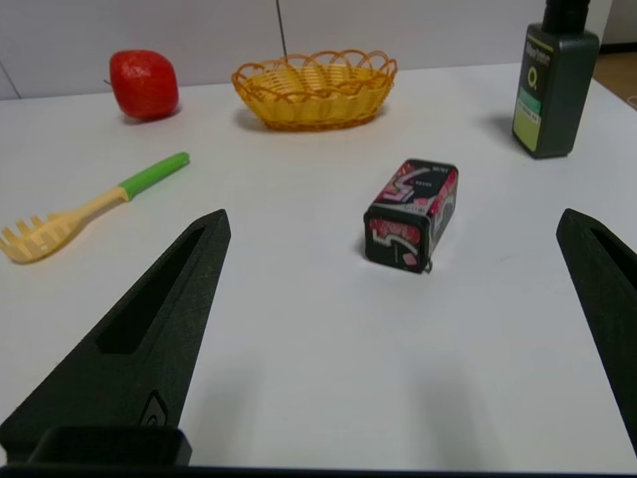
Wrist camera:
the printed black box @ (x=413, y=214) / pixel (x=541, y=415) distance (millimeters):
125
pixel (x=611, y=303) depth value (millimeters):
86
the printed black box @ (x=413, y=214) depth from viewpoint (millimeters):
255
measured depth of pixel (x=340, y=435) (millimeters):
202
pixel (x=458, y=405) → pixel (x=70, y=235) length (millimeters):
324
